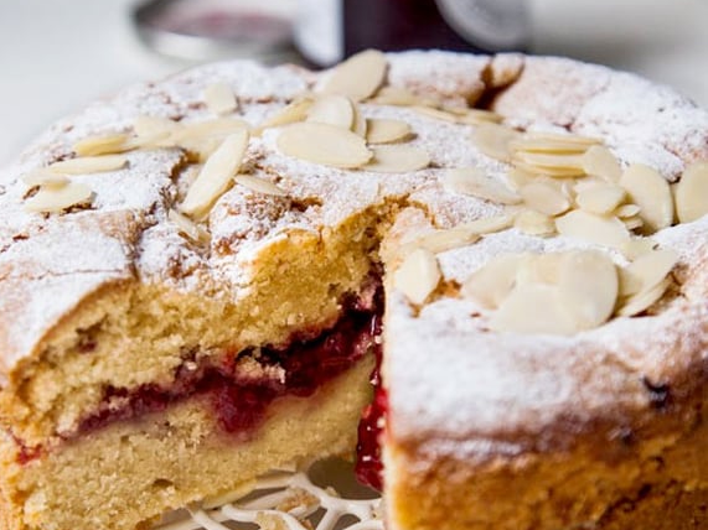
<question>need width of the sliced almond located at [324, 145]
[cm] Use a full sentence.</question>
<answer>The true width of the sliced almond located at [324, 145] is 1.1 centimetres.</answer>
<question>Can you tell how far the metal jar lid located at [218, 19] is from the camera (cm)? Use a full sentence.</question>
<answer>The metal jar lid located at [218, 19] appears at a camera distance of 89.2 centimetres.</answer>
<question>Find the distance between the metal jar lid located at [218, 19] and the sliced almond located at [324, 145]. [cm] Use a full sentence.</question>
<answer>A string stretched from the metal jar lid located at [218, 19] to the sliced almond located at [324, 145] would measure 28.4 centimetres.</answer>
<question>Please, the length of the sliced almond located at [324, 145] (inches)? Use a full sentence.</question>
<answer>Based on the photo, the length of the sliced almond located at [324, 145] is estimated at 1.0 inches.</answer>
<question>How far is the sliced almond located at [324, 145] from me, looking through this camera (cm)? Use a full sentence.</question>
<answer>In this image, the depth of the sliced almond located at [324, 145] is roughly 62.1 centimetres.</answer>
